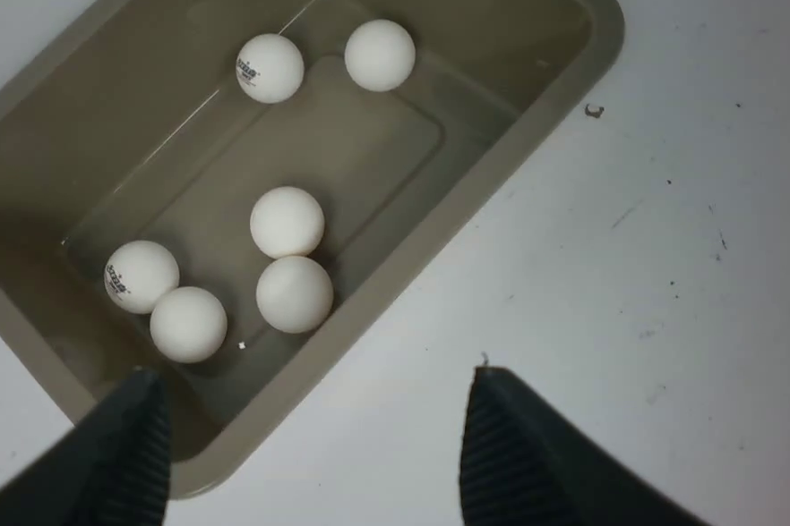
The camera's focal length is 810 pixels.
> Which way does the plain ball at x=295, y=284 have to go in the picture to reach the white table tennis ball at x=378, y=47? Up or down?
up
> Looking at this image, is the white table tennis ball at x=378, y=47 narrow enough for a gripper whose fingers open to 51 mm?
Yes
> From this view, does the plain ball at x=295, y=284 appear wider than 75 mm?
No
